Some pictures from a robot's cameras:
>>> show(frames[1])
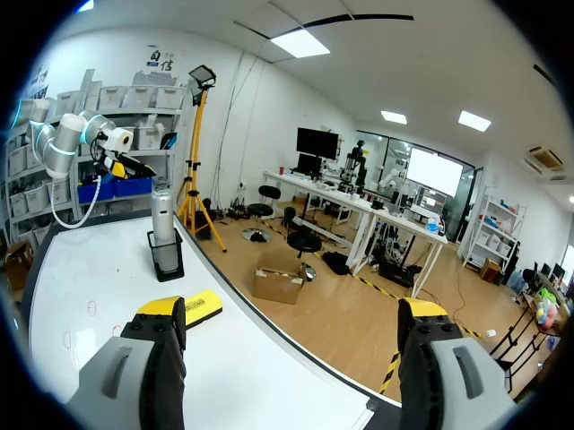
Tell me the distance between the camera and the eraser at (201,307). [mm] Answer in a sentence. The depth is 295 millimetres.
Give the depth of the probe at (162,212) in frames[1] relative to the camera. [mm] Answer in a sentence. The probe at (162,212) in frames[1] sits about 315 millimetres away.
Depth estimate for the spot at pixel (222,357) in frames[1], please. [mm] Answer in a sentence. It's about 232 millimetres away.
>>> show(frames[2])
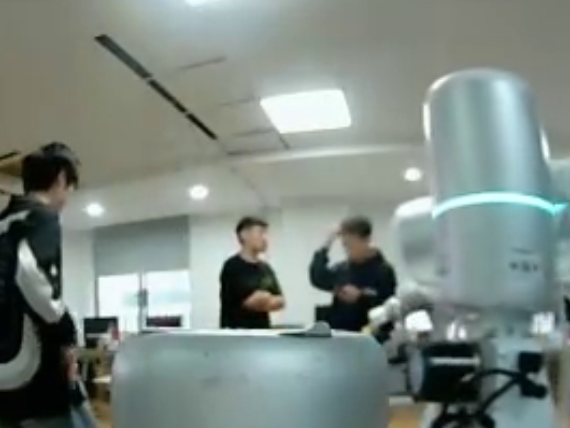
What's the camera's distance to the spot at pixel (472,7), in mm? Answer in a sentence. That's 2240 millimetres.
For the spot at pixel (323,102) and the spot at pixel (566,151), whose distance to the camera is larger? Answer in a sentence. The spot at pixel (566,151) is deeper.
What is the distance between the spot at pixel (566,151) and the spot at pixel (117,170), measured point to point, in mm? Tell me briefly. Roughly 4453 millimetres in a straight line.
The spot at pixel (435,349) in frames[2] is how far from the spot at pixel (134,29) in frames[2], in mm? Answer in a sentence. The distance is about 2552 millimetres.
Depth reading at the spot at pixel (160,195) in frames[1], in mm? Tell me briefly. 307 millimetres or so.
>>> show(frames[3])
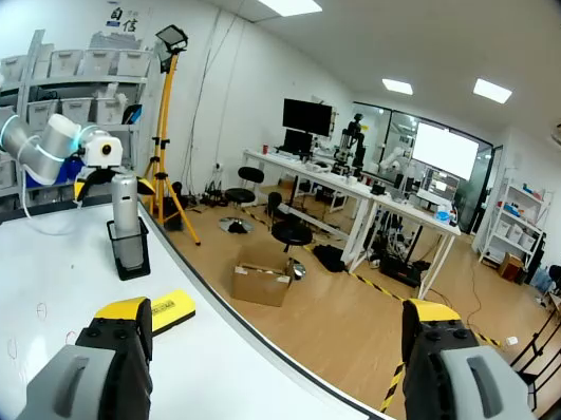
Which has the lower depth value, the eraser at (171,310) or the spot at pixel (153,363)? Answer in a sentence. The spot at pixel (153,363) is nearer the lens.
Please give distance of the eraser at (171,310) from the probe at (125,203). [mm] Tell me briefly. Just about 197 millimetres.
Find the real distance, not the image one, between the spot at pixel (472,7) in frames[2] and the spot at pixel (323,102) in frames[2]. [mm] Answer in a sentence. The distance is about 1381 millimetres.
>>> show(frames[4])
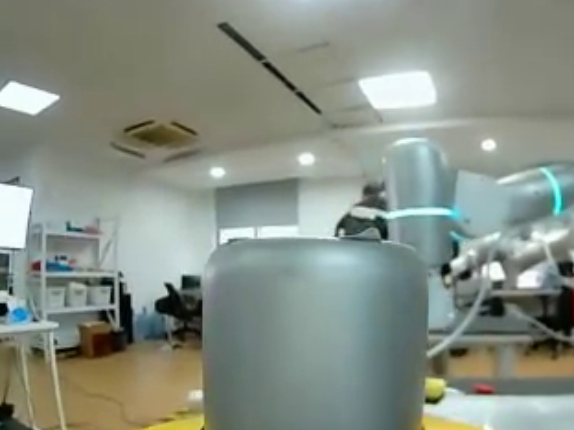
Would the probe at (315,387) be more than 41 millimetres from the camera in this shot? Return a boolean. True
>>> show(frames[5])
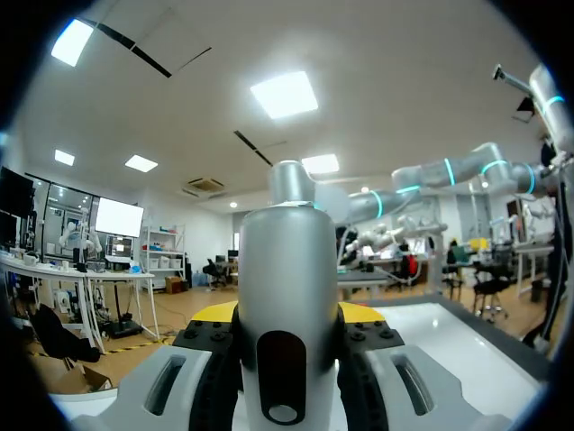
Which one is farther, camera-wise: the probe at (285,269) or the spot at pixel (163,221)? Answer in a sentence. That's the spot at pixel (163,221).
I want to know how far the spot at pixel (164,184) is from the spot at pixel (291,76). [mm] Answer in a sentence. I get 3852 millimetres.
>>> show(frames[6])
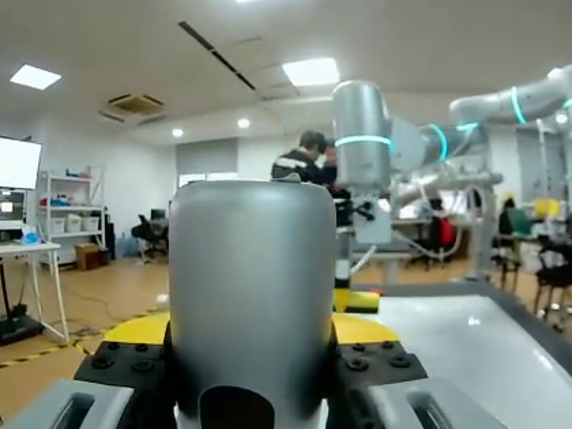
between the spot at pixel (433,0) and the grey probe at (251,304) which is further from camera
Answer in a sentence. That's the spot at pixel (433,0).
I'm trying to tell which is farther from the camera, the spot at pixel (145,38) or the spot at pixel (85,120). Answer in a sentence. The farther one is the spot at pixel (85,120).
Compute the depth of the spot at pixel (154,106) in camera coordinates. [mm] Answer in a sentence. The camera is 3876 millimetres from the spot at pixel (154,106).
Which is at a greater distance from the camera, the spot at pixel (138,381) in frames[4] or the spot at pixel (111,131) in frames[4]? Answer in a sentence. The spot at pixel (111,131) in frames[4] is further away.
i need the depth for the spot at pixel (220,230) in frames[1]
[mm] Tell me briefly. Close to 2303 millimetres.
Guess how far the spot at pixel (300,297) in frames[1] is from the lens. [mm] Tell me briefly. 1476 millimetres.
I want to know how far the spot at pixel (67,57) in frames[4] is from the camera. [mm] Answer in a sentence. I'd say 2555 millimetres.
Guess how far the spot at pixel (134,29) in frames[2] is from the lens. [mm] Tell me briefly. Looks like 2357 millimetres.
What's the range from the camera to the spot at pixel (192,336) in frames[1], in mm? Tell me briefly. 251 millimetres, roughly.
